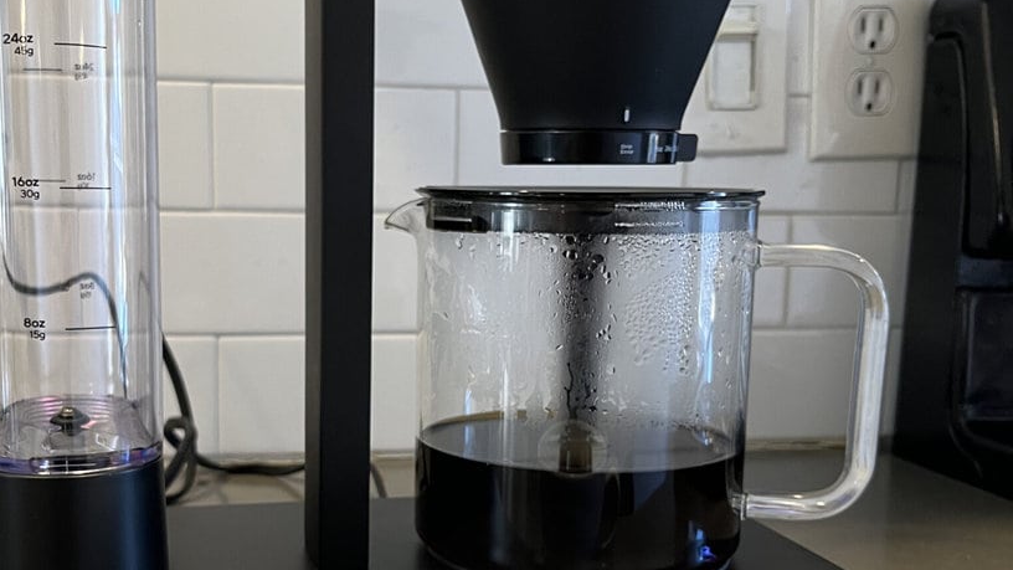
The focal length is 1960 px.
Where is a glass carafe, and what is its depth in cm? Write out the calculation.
Pixel: (603, 380)
Opposite edges: (420, 373), (878, 394)
Apparent size = sqrt((878 - 420)^2 + (394 - 373)^2) = 458 px
Physical size: about 17.5 cm
Depth = focal length * physical size / apparent size = 1960 * 17.5 / 458 = 74.9 cm
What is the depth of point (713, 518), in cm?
71.7
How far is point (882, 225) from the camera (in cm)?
107.8
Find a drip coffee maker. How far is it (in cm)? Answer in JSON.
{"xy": [580, 83], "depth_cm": 69.5}
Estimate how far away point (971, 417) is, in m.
1.02
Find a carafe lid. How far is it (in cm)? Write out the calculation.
Pixel: (587, 209)
Opposite edges: (425, 209), (754, 211)
Apparent size = sqrt((754 - 425)^2 + (211 - 209)^2) = 329 px
Physical size: about 12.0 cm
Depth = focal length * physical size / apparent size = 1960 * 12.0 / 329 = 71.5 cm
